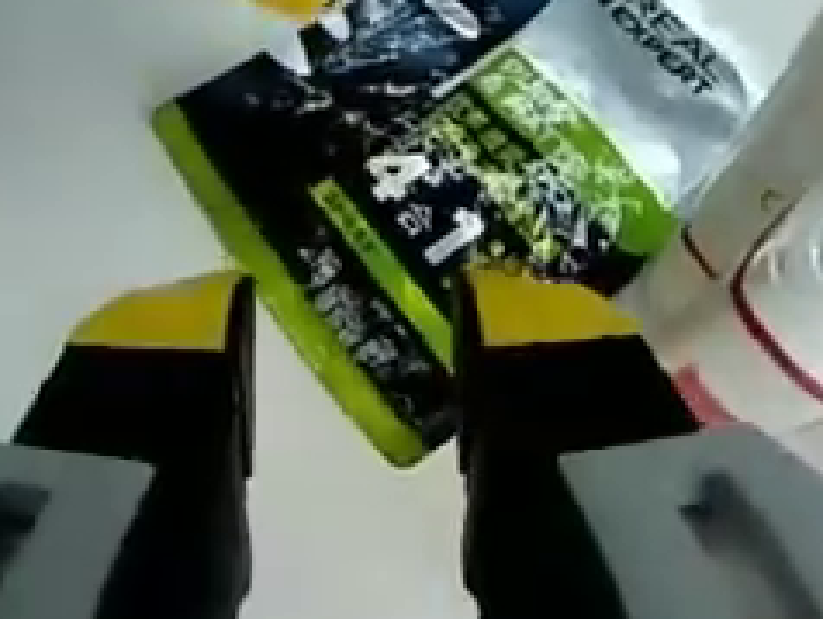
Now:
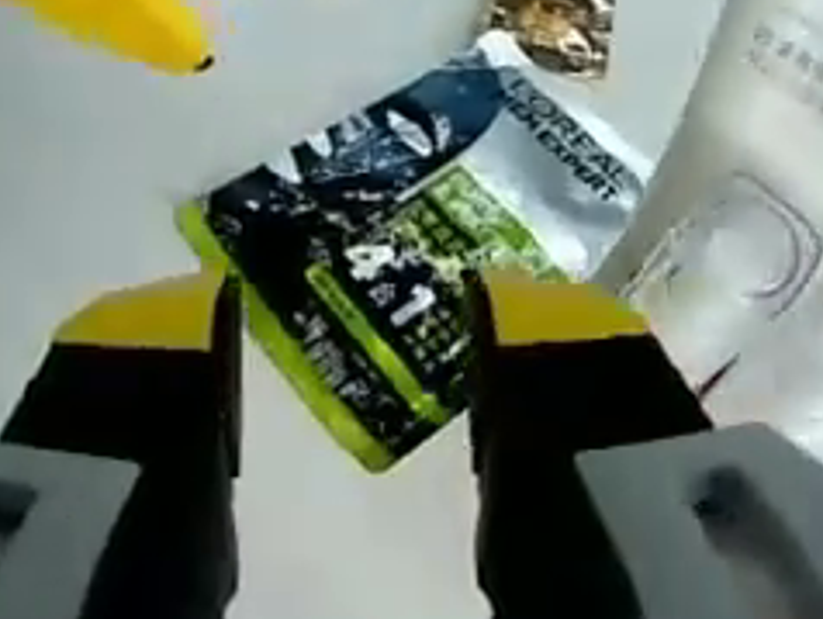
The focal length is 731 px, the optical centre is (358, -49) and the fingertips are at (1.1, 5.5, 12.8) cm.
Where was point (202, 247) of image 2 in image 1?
[186, 160]
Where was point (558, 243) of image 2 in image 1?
[642, 151]
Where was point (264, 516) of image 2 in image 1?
[271, 503]
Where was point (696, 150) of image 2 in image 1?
out of view
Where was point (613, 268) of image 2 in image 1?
[733, 187]
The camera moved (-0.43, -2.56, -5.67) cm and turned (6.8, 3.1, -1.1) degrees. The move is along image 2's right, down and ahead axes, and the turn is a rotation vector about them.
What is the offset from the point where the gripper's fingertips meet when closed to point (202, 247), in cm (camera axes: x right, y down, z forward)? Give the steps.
Same point in image 1: (186, 160)
Lens distortion: large, but it has little effect on this depth
With the camera's turn undone = (186, 160) rotated by (-6.8, -3.1, 1.1) degrees = (130, 258)
Shift in x = 130 - 202 = -72 px
Pixels from centre = 130 - 358 = -228 px
Depth = (focal length * move right - pixels from centre * move ahead) / shift = (731 * (-0.43) - (-228) * (-5.67)) / (-72) = (-314.33 - 1292.76) / (-72) = -1607.09 / (-72) = 22.3 cm
Right of the camera: about -5.1 cm
Down from the camera: about 9.7 cm
Offset = (right, down, depth) - fingertips = (-5.1, 9.7, 22.3) - (1.1, 5.5, 12.8) = (-6.2, 4.2, 9.5) cm
Between the fingers? no
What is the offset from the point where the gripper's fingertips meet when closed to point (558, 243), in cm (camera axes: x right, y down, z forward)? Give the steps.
Same point in image 1: (642, 151)
Lens distortion: large, but it has little effect on this depth
With the camera's turn undone = (642, 151) rotated by (-6.8, -3.1, 1.1) degrees = (603, 248)
Shift in x = 603 - 558 = 45 px
Pixels from centre = 603 - 358 = 245 px
Depth = (focal length * move right - pixels from centre * move ahead) / shift = (731 * (-0.43) - 245 * (-5.67)) / 45 = (-314.33 - (-1389.15)) / 45 = 1074.82 / 45 = 23.9 cm
Right of the camera: about 7.1 cm
Down from the camera: about 10.5 cm
Offset = (right, down, depth) - fingertips = (7.1, 10.5, 23.9) - (1.1, 5.5, 12.8) = (6.0, 5.0, 11.1) cm
Between the fingers? no
